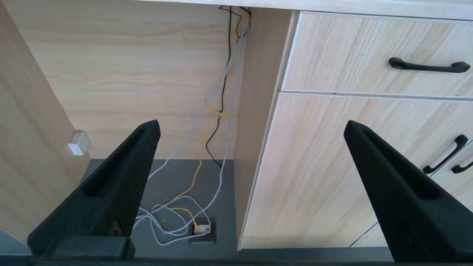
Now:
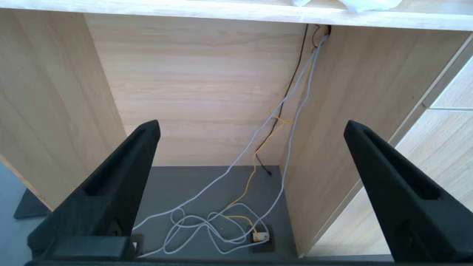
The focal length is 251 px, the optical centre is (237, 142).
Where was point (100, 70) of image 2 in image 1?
[30, 59]
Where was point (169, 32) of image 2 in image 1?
[93, 21]
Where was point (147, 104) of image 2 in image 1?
[87, 95]
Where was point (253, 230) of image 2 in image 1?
[193, 222]
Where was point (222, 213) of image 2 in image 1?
[167, 206]
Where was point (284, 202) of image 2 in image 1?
[233, 195]
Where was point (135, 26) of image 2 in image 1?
[57, 15]
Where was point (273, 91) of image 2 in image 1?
[211, 83]
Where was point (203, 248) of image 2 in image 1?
[143, 239]
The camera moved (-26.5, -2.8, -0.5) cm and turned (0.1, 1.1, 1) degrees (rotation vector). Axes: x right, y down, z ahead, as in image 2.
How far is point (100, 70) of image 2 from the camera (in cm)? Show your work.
Same point in image 1: (30, 59)
Lens distortion: small
Without the rotation = (30, 59) rotated by (-0.1, -1.1, -1) degrees = (20, 62)
Disparity in x = 20 - 100 = -80 px
Pixels from centre = 20 - 237 = -217 px
Depth = (focal length × move right - pixels from centre × move ahead) / disparity = (251 × (-26.5) - (-217) × (-0.5)) / (-80) = (-6651.5 - 108.5) / (-80) = -6760 / (-80) = 84.5 cm
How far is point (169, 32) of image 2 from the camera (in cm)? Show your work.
Same point in image 1: (93, 21)
Lens distortion: small
Without the rotation = (93, 21) rotated by (-0.1, -1.1, -1) degrees = (85, 23)
Disparity in x = 85 - 169 = -84 px
Pixels from centre = 85 - 237 = -152 px
Depth = (focal length × move right - pixels from centre × move ahead) / disparity = (251 × (-26.5) - (-152) × (-0.5)) / (-84) = (-6651.5 - 76) / (-84) = -6727.5 / (-84) = 80.1 cm
